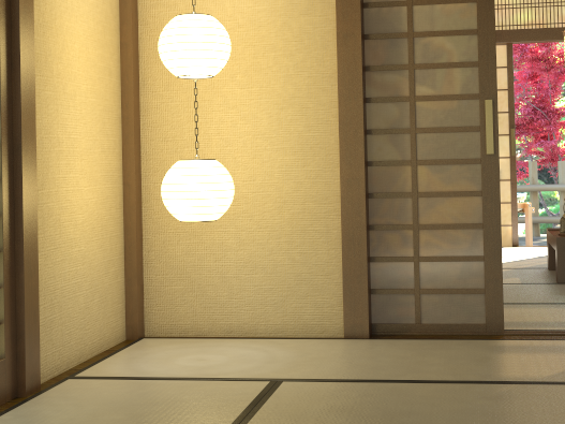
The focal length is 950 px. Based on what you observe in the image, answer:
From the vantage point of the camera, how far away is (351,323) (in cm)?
526

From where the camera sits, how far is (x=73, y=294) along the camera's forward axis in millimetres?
4776

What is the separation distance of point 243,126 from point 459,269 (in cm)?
145

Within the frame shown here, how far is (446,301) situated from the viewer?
5333 mm

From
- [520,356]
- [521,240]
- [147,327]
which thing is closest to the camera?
[520,356]

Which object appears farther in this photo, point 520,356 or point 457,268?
point 457,268

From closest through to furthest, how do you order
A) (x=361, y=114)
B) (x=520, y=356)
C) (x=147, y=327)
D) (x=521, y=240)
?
(x=520, y=356), (x=361, y=114), (x=147, y=327), (x=521, y=240)

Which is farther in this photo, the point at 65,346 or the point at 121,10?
the point at 121,10

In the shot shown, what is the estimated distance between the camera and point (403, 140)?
533 centimetres

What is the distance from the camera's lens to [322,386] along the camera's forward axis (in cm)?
414

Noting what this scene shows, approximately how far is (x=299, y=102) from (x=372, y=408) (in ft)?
6.85

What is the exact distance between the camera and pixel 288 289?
17.6ft

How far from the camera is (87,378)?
14.7ft

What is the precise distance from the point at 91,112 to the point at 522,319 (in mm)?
2775

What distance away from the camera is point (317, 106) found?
5.28 metres

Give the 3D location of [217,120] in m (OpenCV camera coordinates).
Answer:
(-0.37, -0.52, 5.40)

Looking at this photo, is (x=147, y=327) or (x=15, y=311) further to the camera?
(x=147, y=327)

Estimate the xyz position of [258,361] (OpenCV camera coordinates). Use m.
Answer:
(-0.11, 0.72, 4.72)

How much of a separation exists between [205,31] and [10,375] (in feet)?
5.86

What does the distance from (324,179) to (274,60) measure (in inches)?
28.6

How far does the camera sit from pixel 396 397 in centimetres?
391

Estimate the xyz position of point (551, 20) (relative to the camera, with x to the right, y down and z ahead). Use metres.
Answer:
(2.93, -2.07, 10.12)

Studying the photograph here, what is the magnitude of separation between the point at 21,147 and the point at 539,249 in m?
6.95
